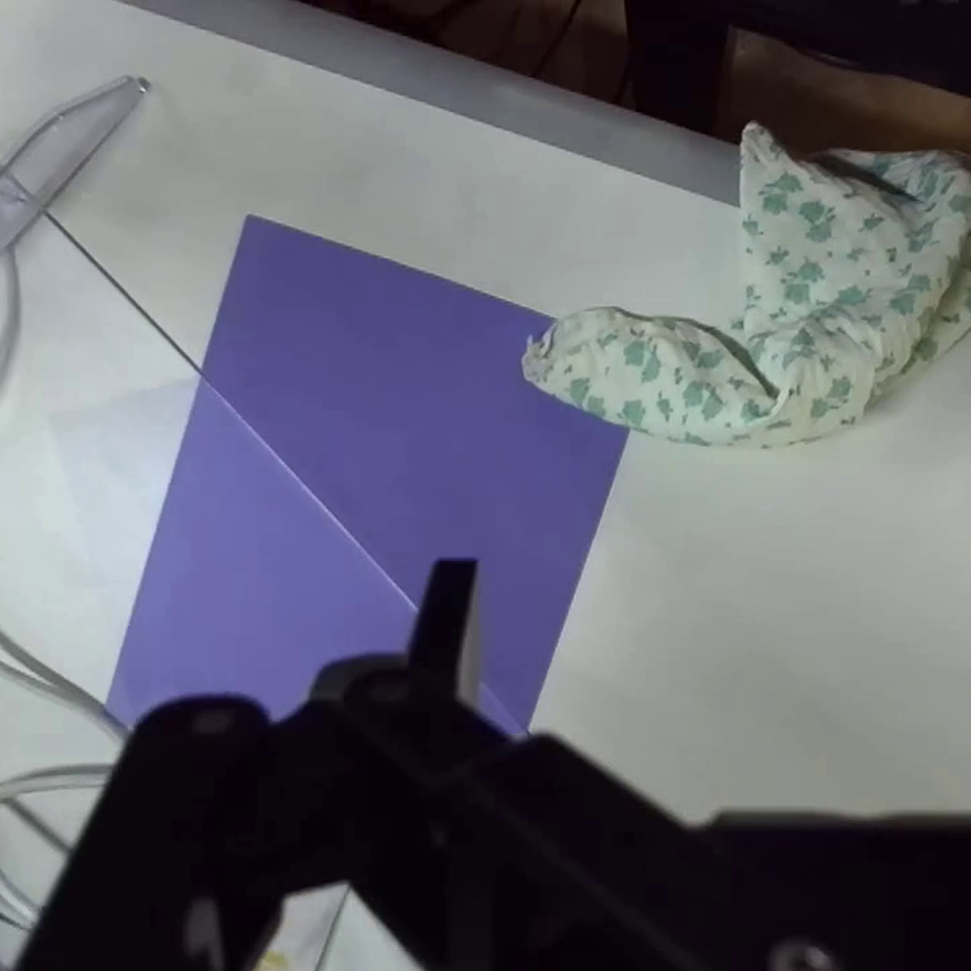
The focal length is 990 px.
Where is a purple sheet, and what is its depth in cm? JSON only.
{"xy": [430, 463], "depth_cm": 59.3}
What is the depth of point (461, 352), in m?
0.59
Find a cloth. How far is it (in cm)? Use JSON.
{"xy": [886, 238], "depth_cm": 54.1}
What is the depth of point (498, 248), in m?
0.58
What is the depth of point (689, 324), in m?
0.56
